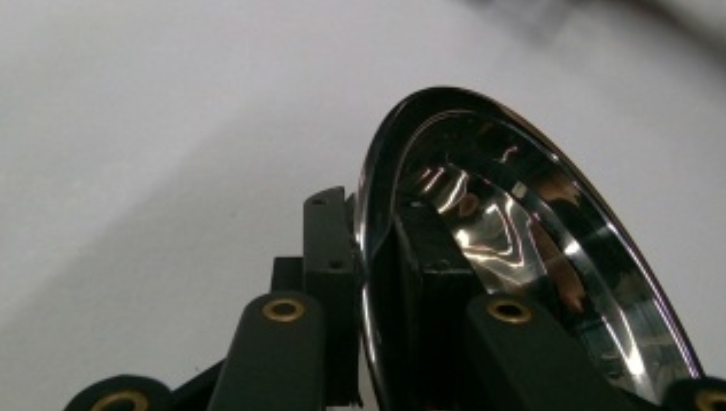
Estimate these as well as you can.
Question: Which sits in front relative to the camera, pixel (17, 221) or pixel (724, 53)?
Answer: Pixel (17, 221) is nearer the lens.

Question: For this image, is the bowl at (524, 239) less than 400 mm away from the camera?
Answer: yep

Question: which one closer to camera, pixel (290, 97) or pixel (649, 308)?
Answer: Pixel (649, 308) is nearer the lens.

